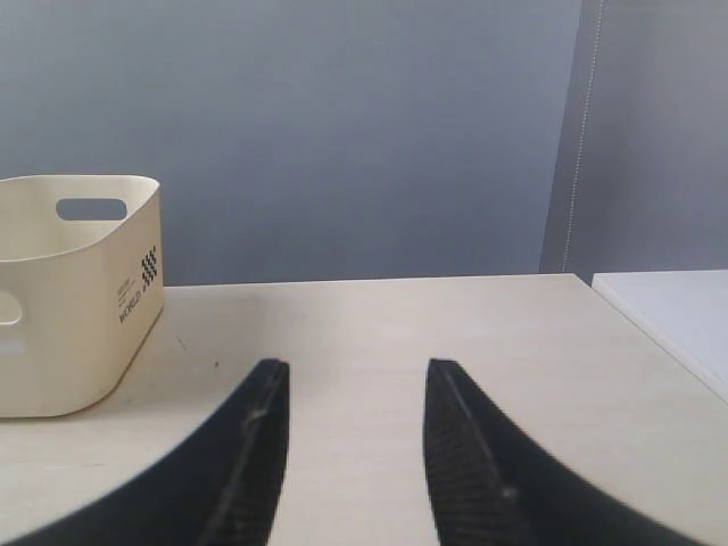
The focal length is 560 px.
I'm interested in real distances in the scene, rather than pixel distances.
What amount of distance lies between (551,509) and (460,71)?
3.001 ft

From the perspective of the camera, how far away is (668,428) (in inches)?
17.78

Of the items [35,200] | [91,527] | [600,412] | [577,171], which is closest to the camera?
[91,527]

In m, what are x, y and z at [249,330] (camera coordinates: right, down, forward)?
(-0.118, 0.086, 0.591)

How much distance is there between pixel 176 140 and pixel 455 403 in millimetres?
903

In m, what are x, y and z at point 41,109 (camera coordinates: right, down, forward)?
(-0.497, -0.216, 0.878)

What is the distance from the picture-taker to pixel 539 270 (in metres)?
1.07

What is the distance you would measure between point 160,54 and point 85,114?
15.4 centimetres

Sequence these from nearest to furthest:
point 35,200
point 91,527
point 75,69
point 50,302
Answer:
point 91,527, point 50,302, point 35,200, point 75,69

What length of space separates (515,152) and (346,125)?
0.973 feet

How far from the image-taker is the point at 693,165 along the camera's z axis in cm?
97.8

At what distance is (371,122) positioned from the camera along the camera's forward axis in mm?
932

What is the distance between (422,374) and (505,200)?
561mm

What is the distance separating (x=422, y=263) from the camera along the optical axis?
3.399ft

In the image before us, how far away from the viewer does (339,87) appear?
907 mm

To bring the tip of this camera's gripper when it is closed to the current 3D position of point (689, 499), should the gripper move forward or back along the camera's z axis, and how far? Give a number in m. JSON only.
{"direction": "forward", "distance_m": 0.261}

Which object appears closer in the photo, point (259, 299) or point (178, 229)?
point (259, 299)

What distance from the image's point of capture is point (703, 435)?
1.453 feet

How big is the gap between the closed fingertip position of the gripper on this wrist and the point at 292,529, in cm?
28.3

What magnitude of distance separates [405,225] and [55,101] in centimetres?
59.8

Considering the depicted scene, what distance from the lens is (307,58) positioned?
88.7 centimetres

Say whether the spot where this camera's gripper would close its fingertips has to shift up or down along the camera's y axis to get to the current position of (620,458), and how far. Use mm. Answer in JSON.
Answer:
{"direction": "down", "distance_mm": 124}

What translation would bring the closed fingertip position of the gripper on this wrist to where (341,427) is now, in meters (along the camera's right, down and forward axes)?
(-0.016, 0.111, 0.330)

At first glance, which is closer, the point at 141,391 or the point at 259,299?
the point at 141,391

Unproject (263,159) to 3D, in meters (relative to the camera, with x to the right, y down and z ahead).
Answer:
(-0.166, -0.149, 0.941)

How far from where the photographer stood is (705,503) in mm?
378

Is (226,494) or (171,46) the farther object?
(171,46)
